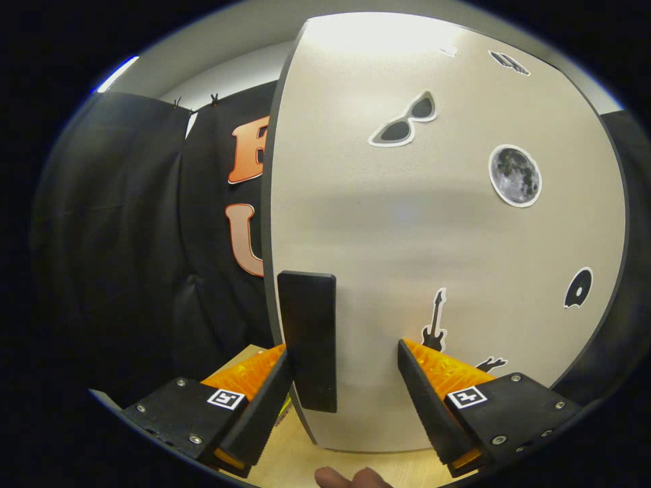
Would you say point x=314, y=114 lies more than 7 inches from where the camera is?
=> Nope.
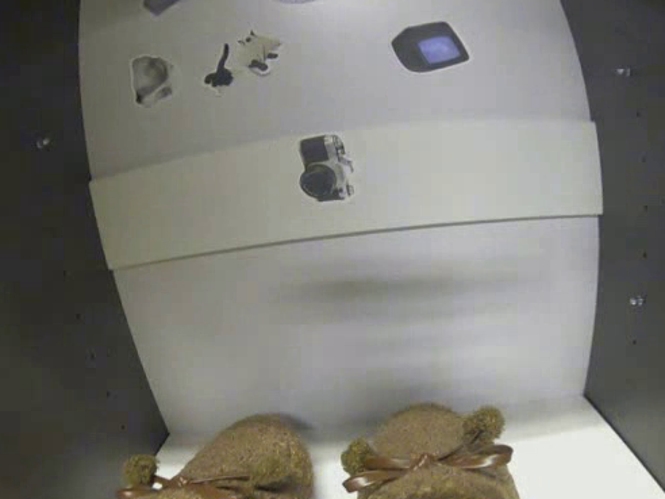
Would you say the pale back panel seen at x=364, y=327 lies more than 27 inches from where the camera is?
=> Nope.
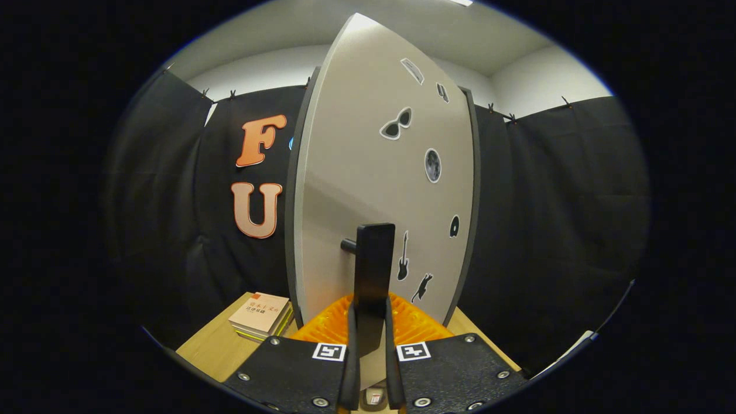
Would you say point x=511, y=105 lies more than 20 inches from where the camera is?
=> Yep.
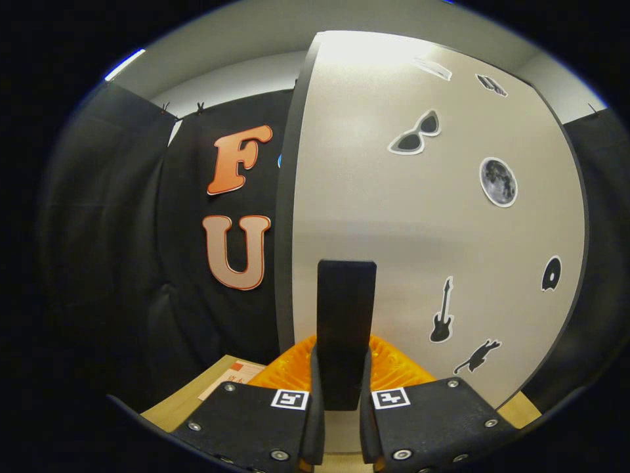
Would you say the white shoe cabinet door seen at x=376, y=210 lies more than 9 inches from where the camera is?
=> Nope.
